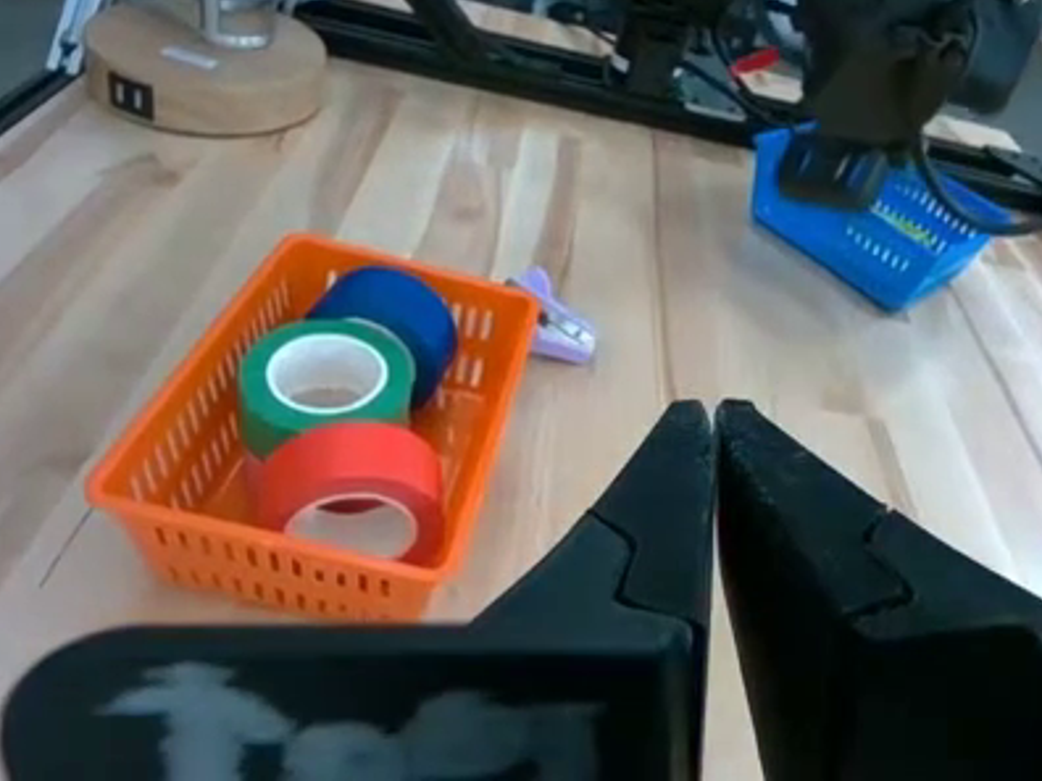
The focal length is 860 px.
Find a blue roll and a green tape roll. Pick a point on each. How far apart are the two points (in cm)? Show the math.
Blue roll: at (374, 295), depth ≈ 34.6 cm
Green tape roll: at (327, 369), depth ≈ 32.0 cm
Difference across the image ≈ 2.9 cm
Depth difference = 34.6 − 32.0 = 2.6 cm
Distance = √(difference across the image² + depth difference²) = √(2.9² + 2.6²) = 3.9 cm
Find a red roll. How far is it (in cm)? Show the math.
Pixel: (351, 479)
Edge pixels: (261, 467), (439, 501)
Apparent size = √((439 − 261)² + (501 − 467)²) = 181 px
Real size ≈ 6.0 cm
Distance from the camera = focal length × real size ÷ apparent size = 860 × 6.0 ÷ 181 = 28.5 cm
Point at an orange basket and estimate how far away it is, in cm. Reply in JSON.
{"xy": [317, 587], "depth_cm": 27.0}
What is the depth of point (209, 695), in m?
0.034
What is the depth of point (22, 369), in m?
0.343
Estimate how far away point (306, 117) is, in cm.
55.2
